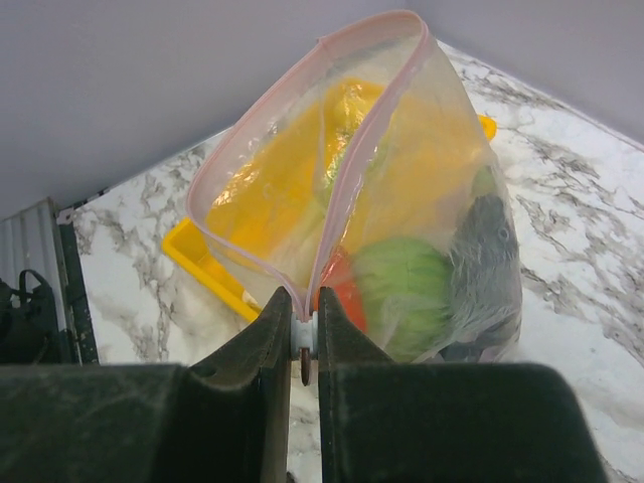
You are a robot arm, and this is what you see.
[request] Compute the norm of the vector from the point at column 222, row 78 to the point at column 167, row 27. I need it in millimetres. Roughly is fine. Spell it out.
[reply] One hundred fifteen millimetres
[request] which one closer to camera, the point at column 575, row 257 or the point at column 40, row 122?
[reply] The point at column 575, row 257
[request] What's the z-distance of the point at column 167, row 27 from the camera? I need it in millimetres. Roughly is fine. Spell it out.
[reply] Five hundred eighty-two millimetres
[request] Which one is closer to the lens, the point at column 476, row 389 or the point at column 222, row 78, in this image?
[reply] The point at column 476, row 389
